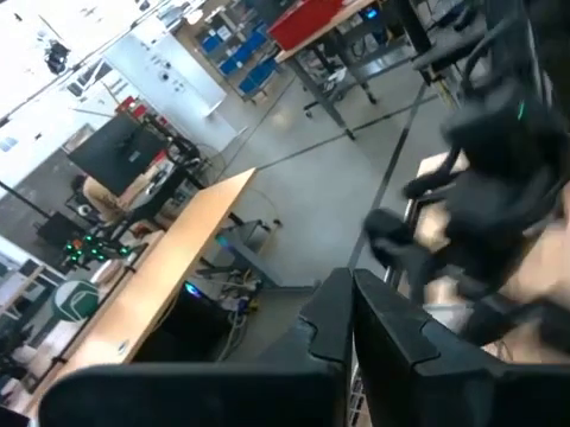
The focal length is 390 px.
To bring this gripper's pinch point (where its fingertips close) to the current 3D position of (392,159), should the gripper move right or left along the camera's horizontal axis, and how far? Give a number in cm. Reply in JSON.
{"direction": "right", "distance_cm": 77.3}

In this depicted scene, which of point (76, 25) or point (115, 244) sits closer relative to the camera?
point (115, 244)

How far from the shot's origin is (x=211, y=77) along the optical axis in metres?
5.40

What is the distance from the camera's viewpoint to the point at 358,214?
2619 millimetres

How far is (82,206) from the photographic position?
3633 mm

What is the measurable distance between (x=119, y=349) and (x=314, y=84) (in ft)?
8.32

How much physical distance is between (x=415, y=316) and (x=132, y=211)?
9.975 feet

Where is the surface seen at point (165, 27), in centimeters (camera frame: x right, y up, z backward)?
(-152.6, 239.9, -510.2)

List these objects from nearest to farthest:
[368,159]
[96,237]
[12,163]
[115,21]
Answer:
[96,237] < [368,159] < [12,163] < [115,21]

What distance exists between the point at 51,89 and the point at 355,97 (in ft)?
10.48

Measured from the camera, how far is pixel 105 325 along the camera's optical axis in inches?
81.99

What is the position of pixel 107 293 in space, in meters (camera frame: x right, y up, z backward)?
(-1.057, -0.481, -2.386)

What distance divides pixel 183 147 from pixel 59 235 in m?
1.51

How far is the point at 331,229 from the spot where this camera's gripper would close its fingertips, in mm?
2636

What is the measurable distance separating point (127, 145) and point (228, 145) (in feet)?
9.30

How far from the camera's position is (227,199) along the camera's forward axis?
2161mm

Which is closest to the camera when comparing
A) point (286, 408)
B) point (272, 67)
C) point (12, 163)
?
point (286, 408)

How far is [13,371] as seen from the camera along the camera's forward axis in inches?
91.39

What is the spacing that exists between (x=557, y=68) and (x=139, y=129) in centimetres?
285.8

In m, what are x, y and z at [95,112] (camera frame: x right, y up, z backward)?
(-2.087, 1.125, -4.440)

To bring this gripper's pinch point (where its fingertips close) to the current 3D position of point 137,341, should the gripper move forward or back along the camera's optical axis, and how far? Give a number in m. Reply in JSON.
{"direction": "forward", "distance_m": 1.569}

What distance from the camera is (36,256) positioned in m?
3.75

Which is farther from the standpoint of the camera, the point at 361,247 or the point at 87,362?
the point at 361,247

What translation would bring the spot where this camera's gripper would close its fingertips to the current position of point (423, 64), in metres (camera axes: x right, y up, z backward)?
(0.393, 0.463, -1.004)

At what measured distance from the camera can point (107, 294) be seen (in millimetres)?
2378

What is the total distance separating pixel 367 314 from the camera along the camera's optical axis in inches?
3.19

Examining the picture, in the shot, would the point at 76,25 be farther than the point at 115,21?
No
